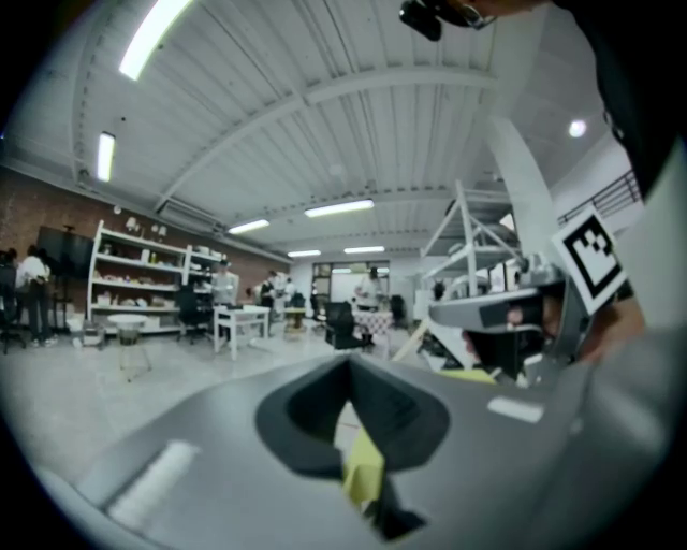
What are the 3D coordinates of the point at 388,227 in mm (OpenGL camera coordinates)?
(1148, 1278, -4072)

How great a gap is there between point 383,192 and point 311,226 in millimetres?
2192

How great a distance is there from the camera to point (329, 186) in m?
2.508

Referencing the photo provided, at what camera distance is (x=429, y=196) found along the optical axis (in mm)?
2343

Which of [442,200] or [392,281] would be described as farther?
[392,281]

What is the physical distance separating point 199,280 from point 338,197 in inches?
144.71

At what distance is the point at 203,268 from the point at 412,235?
17.965ft

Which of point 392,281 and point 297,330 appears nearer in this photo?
point 297,330

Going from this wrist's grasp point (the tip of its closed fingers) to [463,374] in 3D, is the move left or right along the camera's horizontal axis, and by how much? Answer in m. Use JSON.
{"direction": "right", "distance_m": 0.627}

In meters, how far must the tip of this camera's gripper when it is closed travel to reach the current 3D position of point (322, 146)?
2.304

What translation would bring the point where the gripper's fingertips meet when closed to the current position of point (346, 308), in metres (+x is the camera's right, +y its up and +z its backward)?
(0.021, -0.468, -2.396)

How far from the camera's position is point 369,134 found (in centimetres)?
149.8

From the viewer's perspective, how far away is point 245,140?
1440mm

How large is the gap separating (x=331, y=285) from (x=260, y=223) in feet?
9.662

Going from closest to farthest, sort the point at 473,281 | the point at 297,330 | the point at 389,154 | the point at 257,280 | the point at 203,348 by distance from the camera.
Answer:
the point at 473,281 < the point at 389,154 < the point at 203,348 < the point at 297,330 < the point at 257,280

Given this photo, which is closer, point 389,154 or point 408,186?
point 389,154

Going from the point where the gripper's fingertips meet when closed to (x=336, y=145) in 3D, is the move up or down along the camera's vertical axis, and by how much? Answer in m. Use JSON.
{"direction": "up", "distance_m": 1.653}

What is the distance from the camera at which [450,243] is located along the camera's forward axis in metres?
2.065

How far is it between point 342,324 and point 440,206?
116.15 inches

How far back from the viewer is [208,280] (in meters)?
3.275

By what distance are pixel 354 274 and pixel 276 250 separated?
286.2 centimetres

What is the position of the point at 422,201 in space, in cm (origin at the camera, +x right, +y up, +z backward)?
(130.7, 124.8, -241.9)

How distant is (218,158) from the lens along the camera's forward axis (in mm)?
1616

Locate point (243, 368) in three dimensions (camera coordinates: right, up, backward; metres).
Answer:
(-1.356, -1.252, -1.787)

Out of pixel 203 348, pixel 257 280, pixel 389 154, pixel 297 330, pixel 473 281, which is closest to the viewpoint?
pixel 473 281

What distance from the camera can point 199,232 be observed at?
322.3 cm

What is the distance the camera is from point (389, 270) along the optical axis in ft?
17.654
